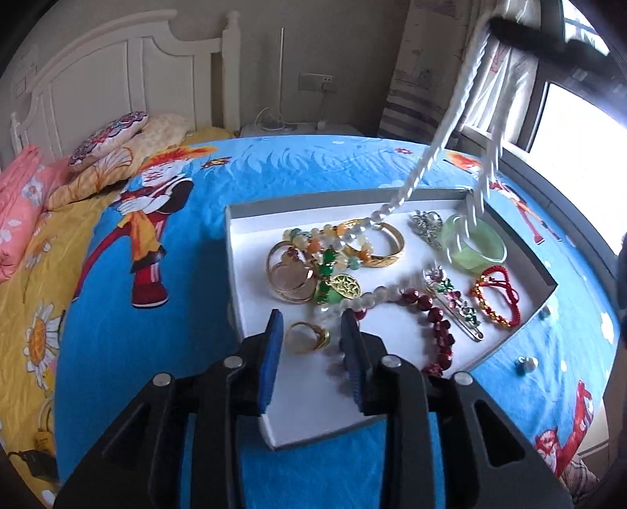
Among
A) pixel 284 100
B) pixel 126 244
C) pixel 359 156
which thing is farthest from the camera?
pixel 284 100

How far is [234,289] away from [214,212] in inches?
4.94

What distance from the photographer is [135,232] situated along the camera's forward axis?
0.641 feet

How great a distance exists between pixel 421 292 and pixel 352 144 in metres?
0.316

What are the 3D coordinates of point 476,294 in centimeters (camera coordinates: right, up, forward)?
(13.8, -3.1, 16.9)

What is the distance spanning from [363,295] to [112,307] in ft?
0.623

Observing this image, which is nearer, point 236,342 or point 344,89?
point 236,342

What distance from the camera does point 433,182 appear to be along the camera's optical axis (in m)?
0.321

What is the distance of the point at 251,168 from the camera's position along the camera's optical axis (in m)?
0.294

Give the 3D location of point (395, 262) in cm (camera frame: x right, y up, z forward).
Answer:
(6.9, -0.3, 19.2)

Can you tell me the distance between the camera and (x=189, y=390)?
0.068 meters

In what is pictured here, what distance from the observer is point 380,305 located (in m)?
0.162

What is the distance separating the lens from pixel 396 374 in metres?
0.069

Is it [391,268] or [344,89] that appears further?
[344,89]

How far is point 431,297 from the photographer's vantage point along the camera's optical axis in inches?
6.63

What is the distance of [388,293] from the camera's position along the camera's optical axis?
16.1cm

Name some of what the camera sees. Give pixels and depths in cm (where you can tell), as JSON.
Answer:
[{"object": "red cord bracelet", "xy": [496, 298]}, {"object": "white tray", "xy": [251, 219], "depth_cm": 19.3}, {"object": "green jade bangle", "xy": [476, 249]}, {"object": "white bead necklace", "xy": [427, 157]}, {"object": "white headboard", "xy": [98, 78]}, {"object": "window", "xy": [580, 149]}]

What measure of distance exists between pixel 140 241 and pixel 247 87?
3.159 ft
